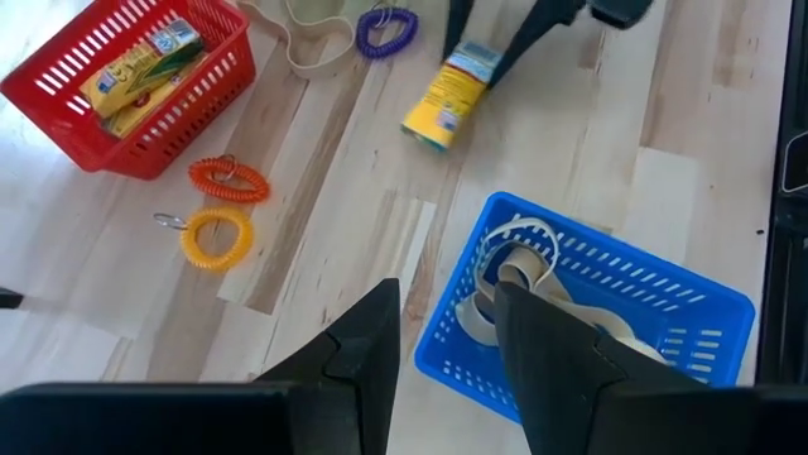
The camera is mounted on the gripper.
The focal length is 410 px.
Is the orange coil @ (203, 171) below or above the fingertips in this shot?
In the shot, the orange coil @ (203, 171) is above the fingertips.
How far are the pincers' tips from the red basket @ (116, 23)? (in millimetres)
That's about 369 millimetres.
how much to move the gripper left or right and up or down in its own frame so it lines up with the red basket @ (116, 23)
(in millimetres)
To line the gripper up with the red basket @ (116, 23) in its own frame, it should move 242 millimetres left and 100 millimetres up.
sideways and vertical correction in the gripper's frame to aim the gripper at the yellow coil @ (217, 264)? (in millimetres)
It's 148 millimetres left and 69 millimetres down in the gripper's frame.
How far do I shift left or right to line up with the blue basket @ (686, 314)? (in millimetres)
From here, 161 millimetres right.
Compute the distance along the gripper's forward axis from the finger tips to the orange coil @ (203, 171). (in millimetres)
Roughly 215 millimetres.
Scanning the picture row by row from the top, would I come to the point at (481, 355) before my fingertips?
No.
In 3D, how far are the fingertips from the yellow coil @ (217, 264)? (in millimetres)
239 millimetres.
